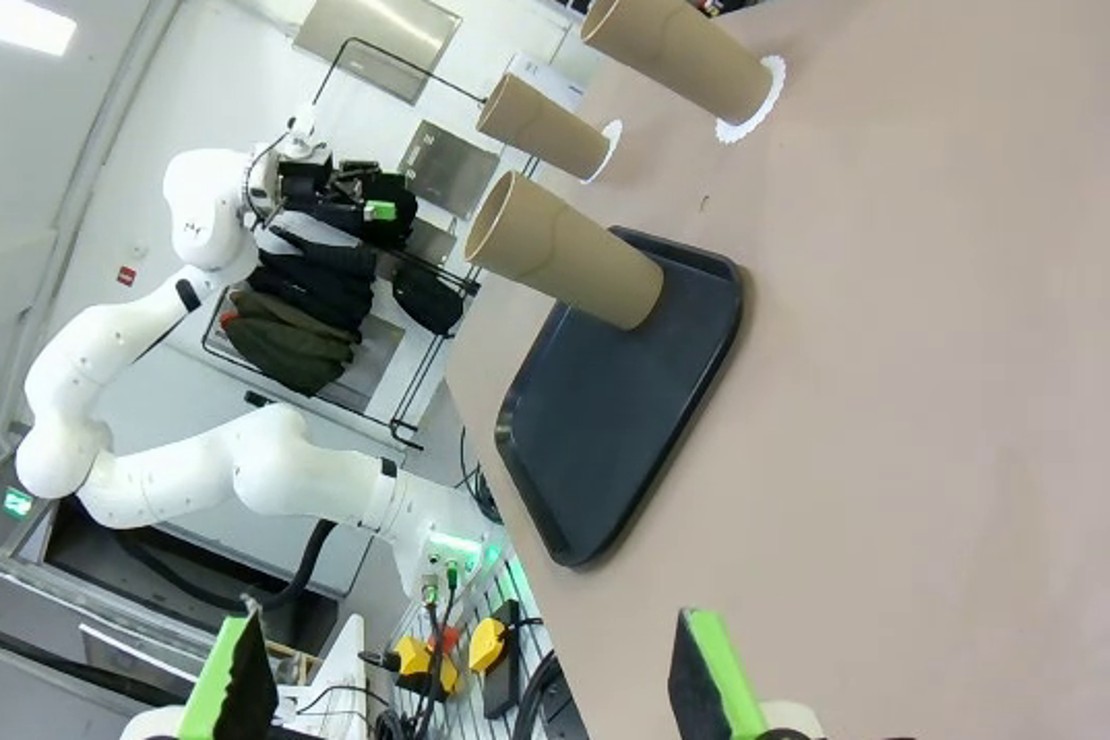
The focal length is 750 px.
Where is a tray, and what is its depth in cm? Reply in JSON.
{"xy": [614, 399], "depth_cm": 61.6}
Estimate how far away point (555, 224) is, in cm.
57.3
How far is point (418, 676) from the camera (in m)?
1.003
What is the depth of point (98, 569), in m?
4.682
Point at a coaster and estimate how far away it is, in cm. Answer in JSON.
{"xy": [732, 131], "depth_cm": 60.4}
